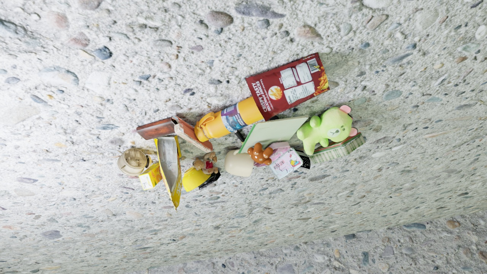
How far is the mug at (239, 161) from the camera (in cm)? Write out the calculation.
Endpoints: (224, 163), (254, 163)
Physical size ≈ 11.1 cm
Size in the image = 254 - 224 = 30 px
Focal length ≈ 350 px
Distance from the camera = focal length * physical size / size in the image = 350 * 11.1 / 30 = 129.5 cm
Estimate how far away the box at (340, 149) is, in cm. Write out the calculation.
Endpoints: (309, 158), (364, 139)
Physical size ≈ 21.6 cm
Size in the image = sqrt((364 - 309)^2 + (158 - 139)^2) = 58 px
Distance from the camera = focal length * physical size / size in the image = 350 * 21.6 / 58 = 130.3 cm
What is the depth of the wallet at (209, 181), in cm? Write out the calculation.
Endpoints: (198, 186), (220, 173)
Physical size ≈ 10.5 cm
Size in the image = sqrt((220 - 198)^2 + (186 - 173)^2) = 26 px
Distance from the camera = focal length * physical size / size in the image = 350 * 10.5 / 26 = 141.3 cm
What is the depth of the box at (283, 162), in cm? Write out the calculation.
Endpoints: (272, 143), (292, 172)
Physical size ≈ 13.1 cm
Size in the image = sqrt((292 - 272)^2 + (172 - 143)^2) = 35 px
Distance from the camera = focal length * physical size / size in the image = 350 * 13.1 / 35 = 131.0 cm
